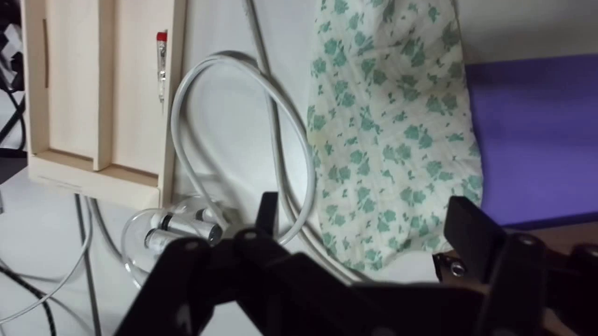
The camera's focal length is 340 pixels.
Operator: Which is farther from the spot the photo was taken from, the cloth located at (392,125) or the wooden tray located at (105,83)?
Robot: the wooden tray
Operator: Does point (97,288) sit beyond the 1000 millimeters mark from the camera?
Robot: nope
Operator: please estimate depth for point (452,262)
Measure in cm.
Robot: around 30.8 centimeters
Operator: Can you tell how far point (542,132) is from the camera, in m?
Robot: around 0.294 meters
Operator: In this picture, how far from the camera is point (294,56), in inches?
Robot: around 13.4 inches
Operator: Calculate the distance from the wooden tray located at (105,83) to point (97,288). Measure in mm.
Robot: around 309 millimeters
